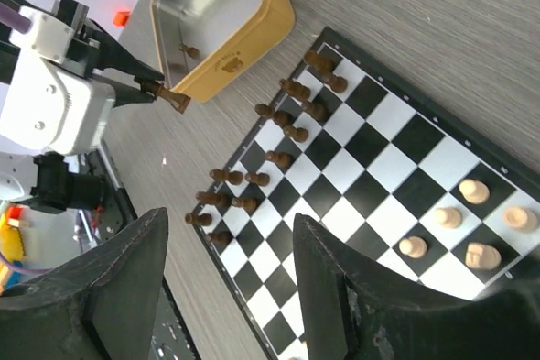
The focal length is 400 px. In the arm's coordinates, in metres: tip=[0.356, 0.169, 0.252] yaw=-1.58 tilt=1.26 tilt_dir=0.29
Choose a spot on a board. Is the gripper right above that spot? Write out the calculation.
Board: at (385, 158)
Where the gripper would land: (416, 251)
Offset right in the image ≈ -0.022 m
Offset up in the image ≈ 0.081 m
Image right, in the arm's axes = (cos(yaw), sin(yaw)) = (cos(-1.58), sin(-1.58)) = (-0.009, -1.000)
Image up, in the arm's axes = (-sin(yaw), cos(yaw)) = (1.000, -0.009)
Move = offset right × image right + offset up × image up = -0.022 × (-0.009, -1.000) + 0.081 × (1.000, -0.009) = (0.081, 0.021) m
Goal = tip + move = (0.356, 0.169) + (0.081, 0.021) = (0.437, 0.190) m
Length of the move = √(0.081² + 0.021²) = 0.084 m
Lined up (within 0.02 m)? 0.084 ≥ 0.02, so no
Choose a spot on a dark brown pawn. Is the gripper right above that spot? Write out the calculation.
Dark brown pawn: at (197, 220)
Where the gripper would land: (416, 251)
Offset right in the image ≈ -0.247 m
Offset up in the image ≈ 0.048 m
Image right, in the arm's axes = (cos(yaw), sin(yaw)) = (cos(-1.58), sin(-1.58)) = (-0.009, -1.000)
Image up, in the arm's axes = (-sin(yaw), cos(yaw)) = (1.000, -0.009)
Move = offset right × image right + offset up × image up = -0.247 × (-0.009, -1.000) + 0.048 × (1.000, -0.009) = (0.050, 0.247) m
Goal = tip + move = (0.356, 0.169) + (0.050, 0.247) = (0.406, 0.416) m
Length of the move = √(0.050² + 0.247²) = 0.252 m
Lined up (within 0.02 m)? 0.252 ≥ 0.02, so no
